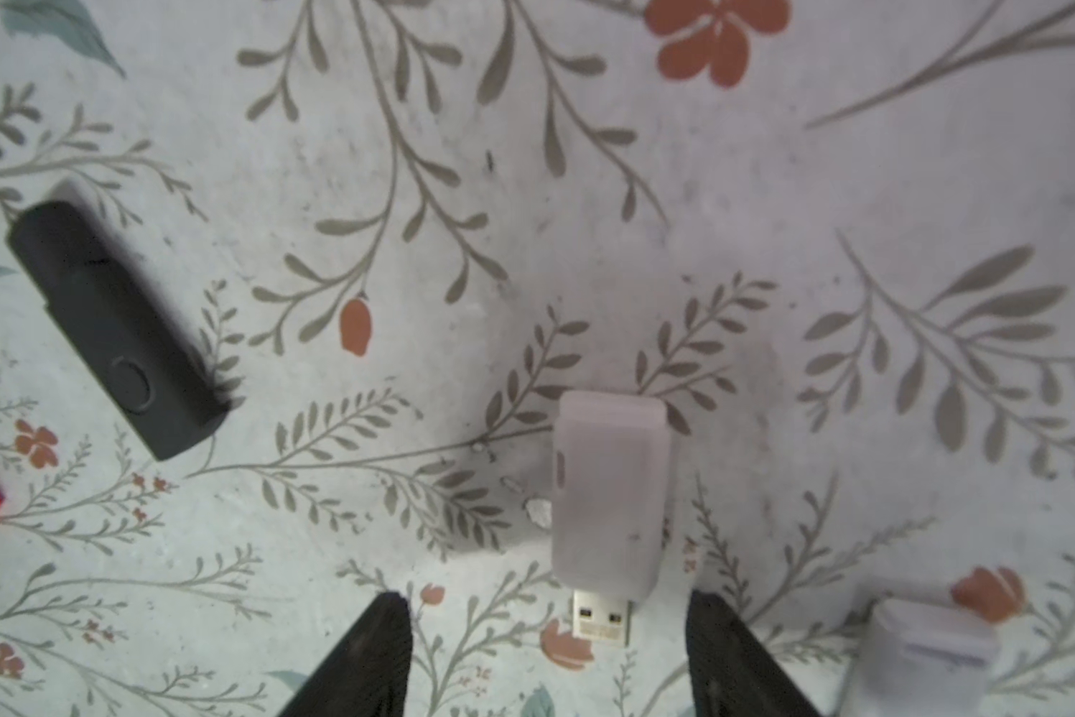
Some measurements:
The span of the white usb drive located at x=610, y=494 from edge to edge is 2.2cm.
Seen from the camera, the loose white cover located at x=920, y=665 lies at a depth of 8.4cm.
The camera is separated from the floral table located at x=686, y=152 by 7.7cm.
